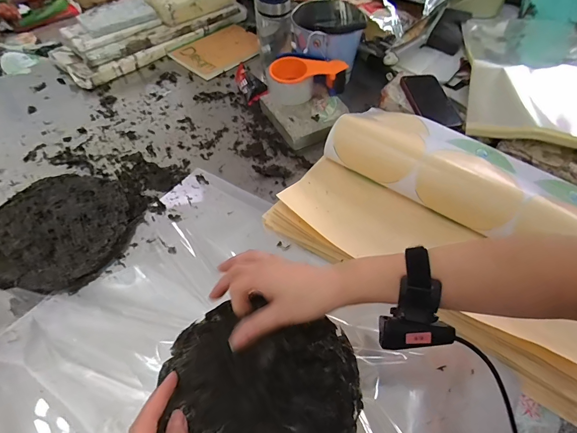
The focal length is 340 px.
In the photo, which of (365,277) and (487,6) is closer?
(365,277)

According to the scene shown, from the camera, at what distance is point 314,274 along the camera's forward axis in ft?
1.086

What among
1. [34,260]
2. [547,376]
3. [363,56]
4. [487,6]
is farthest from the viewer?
[487,6]

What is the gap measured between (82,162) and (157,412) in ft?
1.634

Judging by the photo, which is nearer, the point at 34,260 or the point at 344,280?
the point at 344,280

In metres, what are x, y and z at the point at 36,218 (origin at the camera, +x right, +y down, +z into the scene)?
(-0.377, 0.003, 0.552)

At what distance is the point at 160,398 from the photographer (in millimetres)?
323

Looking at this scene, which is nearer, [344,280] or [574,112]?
[344,280]

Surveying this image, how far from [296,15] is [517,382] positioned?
768mm

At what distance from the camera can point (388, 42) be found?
68.2 cm

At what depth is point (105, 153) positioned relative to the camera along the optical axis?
0.663 metres

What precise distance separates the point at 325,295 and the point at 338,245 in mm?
186

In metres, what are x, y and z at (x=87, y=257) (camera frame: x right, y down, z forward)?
(-0.283, 0.058, 0.512)

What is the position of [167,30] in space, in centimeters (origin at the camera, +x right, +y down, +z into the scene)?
(-28.0, -43.8, 82.8)

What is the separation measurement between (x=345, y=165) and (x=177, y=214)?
0.293 m

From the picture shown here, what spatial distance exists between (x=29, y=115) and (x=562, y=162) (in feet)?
3.312

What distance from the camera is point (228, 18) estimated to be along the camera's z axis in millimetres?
903

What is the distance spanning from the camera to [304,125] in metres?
0.655

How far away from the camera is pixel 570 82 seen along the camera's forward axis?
63.3 cm

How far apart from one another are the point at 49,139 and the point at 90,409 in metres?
0.516

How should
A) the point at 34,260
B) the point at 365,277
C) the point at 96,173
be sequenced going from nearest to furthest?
1. the point at 365,277
2. the point at 34,260
3. the point at 96,173

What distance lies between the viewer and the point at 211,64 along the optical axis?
0.798 metres

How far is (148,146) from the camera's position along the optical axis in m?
0.671
